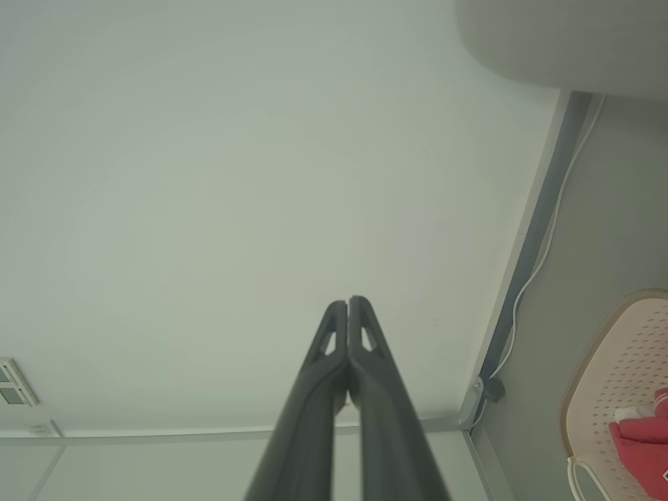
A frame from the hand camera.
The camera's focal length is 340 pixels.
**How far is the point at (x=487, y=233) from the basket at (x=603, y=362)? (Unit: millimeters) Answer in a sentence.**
My estimate is 392mm.

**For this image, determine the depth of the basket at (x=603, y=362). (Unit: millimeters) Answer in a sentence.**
I'd estimate 446mm.

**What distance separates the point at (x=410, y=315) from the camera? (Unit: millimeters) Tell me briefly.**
Depth: 877mm.

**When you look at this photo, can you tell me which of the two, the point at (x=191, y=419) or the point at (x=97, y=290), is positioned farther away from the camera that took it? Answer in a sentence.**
My answer is the point at (x=191, y=419).

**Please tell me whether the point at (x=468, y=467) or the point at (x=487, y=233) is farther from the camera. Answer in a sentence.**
The point at (x=468, y=467) is the more distant one.

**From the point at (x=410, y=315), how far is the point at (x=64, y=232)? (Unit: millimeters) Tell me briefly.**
Somewhere around 797mm.

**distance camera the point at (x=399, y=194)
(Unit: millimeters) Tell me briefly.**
Depth: 728mm.

